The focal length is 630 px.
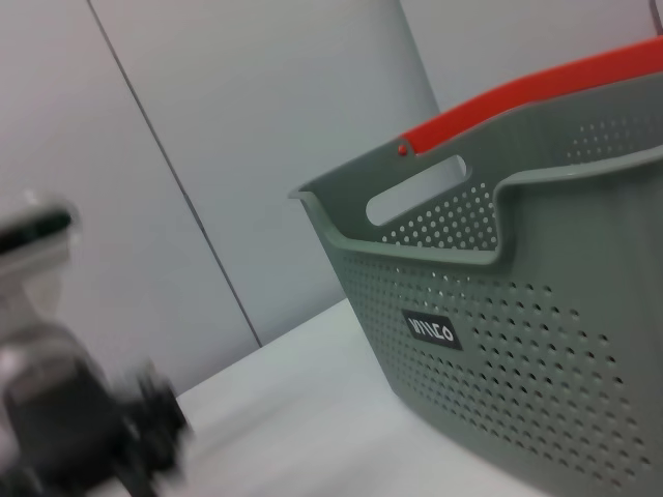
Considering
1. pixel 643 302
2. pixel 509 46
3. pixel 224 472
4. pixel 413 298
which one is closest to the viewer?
pixel 643 302

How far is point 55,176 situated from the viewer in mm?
740

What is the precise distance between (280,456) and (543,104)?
1.253 feet

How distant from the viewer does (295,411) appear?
598mm

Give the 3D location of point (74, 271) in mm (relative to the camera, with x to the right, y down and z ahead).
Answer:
(-316, 25, 760)

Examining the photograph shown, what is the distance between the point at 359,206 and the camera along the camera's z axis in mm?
543

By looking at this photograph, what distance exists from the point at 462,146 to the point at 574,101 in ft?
0.328

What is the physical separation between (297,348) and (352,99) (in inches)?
13.58

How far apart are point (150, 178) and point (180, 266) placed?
0.383 feet

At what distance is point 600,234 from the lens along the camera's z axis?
227 mm

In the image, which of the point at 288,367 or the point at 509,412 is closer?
the point at 509,412

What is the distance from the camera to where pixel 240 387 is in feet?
2.323

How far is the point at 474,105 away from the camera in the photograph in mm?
579

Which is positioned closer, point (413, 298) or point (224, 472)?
point (413, 298)

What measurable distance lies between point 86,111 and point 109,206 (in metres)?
0.114

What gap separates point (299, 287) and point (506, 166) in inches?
14.58

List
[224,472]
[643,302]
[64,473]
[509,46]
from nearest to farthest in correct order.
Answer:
[643,302], [64,473], [224,472], [509,46]

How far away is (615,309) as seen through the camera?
241 mm

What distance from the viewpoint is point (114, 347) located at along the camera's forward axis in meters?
0.788

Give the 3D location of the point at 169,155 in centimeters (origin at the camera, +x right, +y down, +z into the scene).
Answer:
(-20.9, -11.8, 78.2)

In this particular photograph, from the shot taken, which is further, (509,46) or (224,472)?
(509,46)

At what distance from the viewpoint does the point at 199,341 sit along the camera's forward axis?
2.708ft

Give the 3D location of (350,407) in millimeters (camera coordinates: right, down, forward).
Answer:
(12, 140, 560)
